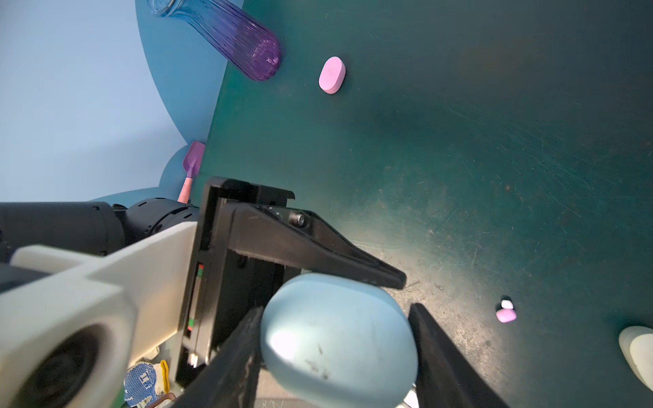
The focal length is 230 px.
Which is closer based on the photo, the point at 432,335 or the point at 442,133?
the point at 432,335

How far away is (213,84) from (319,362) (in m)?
0.702

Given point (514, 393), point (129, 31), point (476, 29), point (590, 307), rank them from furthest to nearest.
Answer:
point (129, 31) → point (476, 29) → point (514, 393) → point (590, 307)

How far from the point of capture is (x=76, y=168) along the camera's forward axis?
47.4 centimetres

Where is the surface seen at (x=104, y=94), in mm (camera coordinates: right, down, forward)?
(-456, -183, 467)

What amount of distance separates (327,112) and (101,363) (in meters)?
0.441

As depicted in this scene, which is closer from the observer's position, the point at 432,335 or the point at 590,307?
the point at 432,335

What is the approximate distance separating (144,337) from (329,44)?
0.501 metres

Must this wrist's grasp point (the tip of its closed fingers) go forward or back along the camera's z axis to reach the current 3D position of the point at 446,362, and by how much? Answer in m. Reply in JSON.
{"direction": "back", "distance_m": 0.029}

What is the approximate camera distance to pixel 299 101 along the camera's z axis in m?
0.489

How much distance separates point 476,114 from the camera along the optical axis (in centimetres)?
33.6

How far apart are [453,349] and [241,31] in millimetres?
521

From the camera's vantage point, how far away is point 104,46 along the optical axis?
1.454 feet

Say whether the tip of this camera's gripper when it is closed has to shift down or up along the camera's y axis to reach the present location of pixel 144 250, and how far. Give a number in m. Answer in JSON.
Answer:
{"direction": "up", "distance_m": 0.029}

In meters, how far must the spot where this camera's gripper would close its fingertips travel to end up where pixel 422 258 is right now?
0.306

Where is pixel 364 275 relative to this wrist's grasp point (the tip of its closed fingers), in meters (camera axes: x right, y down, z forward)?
(0.016, -0.017, 0.003)

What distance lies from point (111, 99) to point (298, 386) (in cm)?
64.3

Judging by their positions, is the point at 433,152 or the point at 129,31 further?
the point at 129,31

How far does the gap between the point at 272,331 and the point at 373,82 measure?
1.363 feet

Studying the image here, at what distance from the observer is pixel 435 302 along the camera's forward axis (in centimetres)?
34.7

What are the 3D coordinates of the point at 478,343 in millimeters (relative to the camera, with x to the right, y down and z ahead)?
(211, 200, 320)

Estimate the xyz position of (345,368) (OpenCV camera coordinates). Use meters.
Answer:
(0.006, 0.056, 0.077)

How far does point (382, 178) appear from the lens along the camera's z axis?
39.6cm

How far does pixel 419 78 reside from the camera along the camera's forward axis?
0.376 meters

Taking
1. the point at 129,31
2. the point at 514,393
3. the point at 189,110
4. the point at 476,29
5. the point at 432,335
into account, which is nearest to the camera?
the point at 432,335

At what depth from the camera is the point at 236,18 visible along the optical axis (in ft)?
1.353

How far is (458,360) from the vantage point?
0.217 feet
